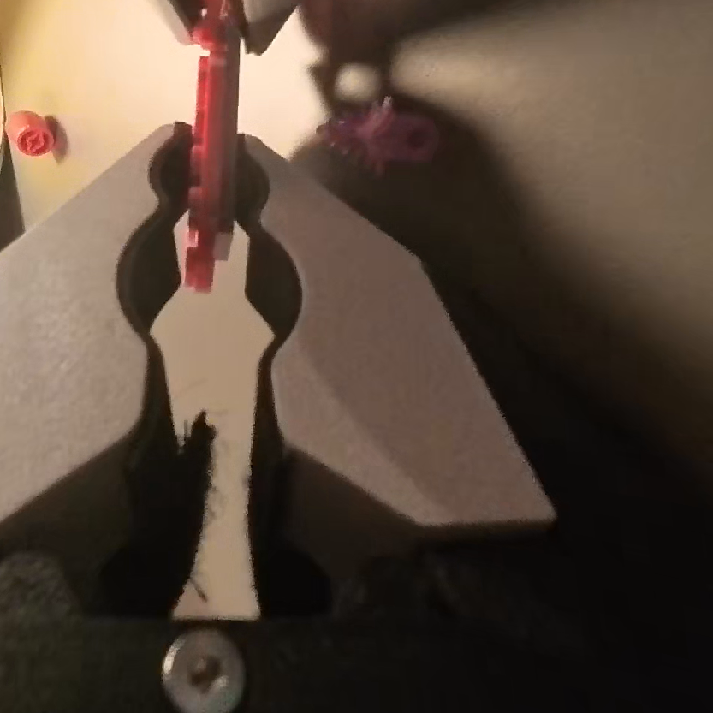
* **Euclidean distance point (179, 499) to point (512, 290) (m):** 0.120
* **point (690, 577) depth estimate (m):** 0.073
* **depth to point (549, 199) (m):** 0.102
